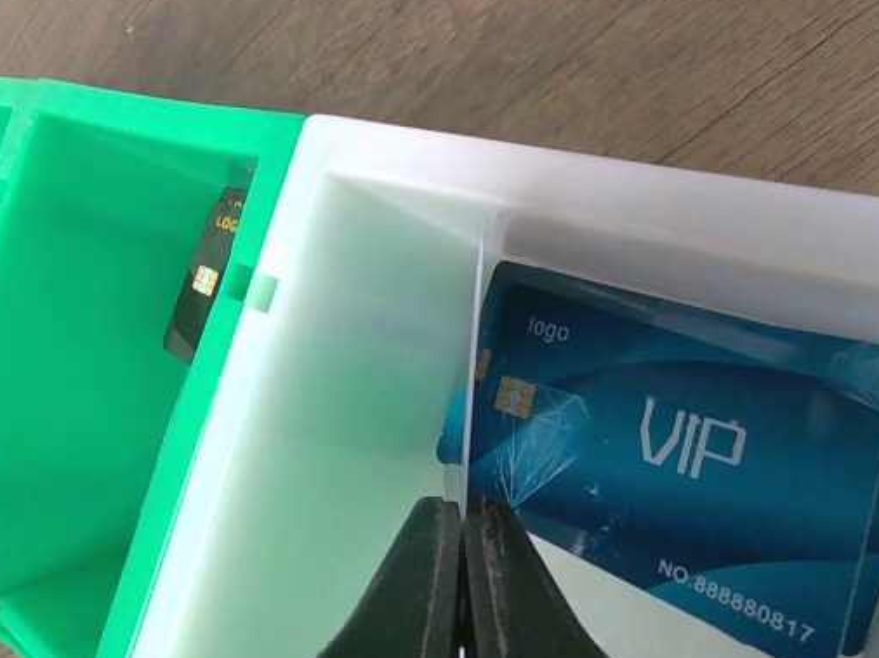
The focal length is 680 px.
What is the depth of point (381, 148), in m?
0.118
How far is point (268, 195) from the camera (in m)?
0.132
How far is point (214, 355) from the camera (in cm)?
13.1
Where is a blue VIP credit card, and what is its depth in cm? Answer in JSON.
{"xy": [695, 450], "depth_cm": 13.6}
